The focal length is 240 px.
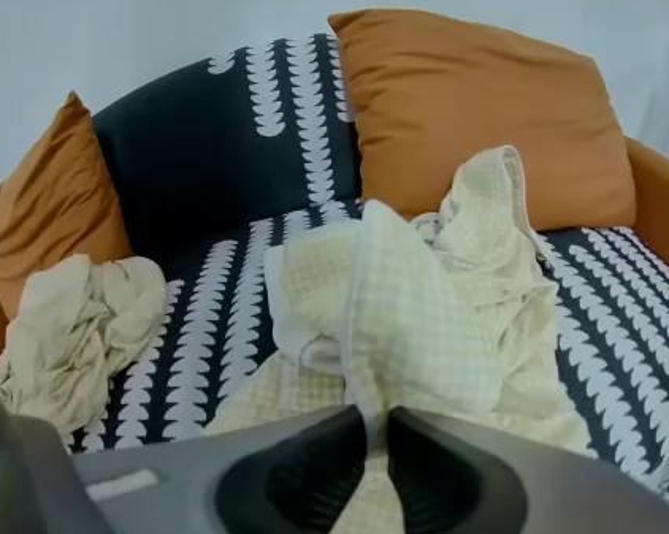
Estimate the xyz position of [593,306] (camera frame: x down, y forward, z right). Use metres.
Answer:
(0.040, 0.177, 0.296)

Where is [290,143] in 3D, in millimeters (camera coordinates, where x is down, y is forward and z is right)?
(-211, 396, -79)

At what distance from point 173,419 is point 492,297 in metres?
0.306

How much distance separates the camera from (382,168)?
0.264 meters

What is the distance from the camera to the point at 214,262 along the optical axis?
0.379 metres

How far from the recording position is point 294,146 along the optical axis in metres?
0.399

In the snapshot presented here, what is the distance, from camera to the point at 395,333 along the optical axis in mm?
97

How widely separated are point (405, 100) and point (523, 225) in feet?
0.623

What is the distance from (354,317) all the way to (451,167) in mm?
217

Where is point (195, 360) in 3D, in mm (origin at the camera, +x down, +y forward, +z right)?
(97, 239, -154)

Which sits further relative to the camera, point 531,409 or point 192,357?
point 192,357

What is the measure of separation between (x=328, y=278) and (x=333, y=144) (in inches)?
12.80

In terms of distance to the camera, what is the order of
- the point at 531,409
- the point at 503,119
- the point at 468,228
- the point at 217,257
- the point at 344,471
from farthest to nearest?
the point at 217,257 → the point at 503,119 → the point at 468,228 → the point at 531,409 → the point at 344,471

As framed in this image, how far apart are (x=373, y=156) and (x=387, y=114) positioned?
0.166 feet

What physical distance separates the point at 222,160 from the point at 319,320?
382 mm

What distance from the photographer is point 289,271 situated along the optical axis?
0.539 ft

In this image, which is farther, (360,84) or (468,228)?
(360,84)

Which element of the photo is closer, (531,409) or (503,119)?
(531,409)

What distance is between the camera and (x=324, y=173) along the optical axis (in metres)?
0.425

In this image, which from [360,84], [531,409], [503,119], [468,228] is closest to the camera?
[531,409]

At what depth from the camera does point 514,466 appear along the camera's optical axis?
3.9 centimetres

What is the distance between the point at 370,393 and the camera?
0.094 metres

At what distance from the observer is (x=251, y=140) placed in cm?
38.9
